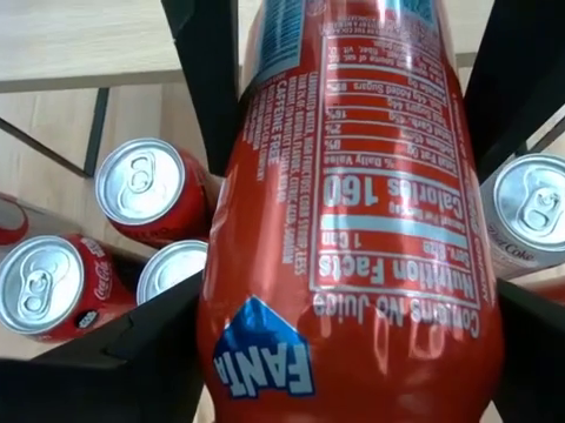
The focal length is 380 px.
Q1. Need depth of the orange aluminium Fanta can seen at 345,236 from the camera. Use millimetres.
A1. ~66mm.

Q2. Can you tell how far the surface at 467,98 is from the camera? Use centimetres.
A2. ~9.7cm.

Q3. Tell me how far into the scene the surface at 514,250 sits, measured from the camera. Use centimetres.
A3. ~19.6cm.

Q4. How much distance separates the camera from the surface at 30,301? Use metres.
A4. ~0.216m.

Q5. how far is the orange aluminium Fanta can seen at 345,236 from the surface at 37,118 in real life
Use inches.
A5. ~17.3in.

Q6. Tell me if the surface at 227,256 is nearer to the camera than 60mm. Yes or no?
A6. No.

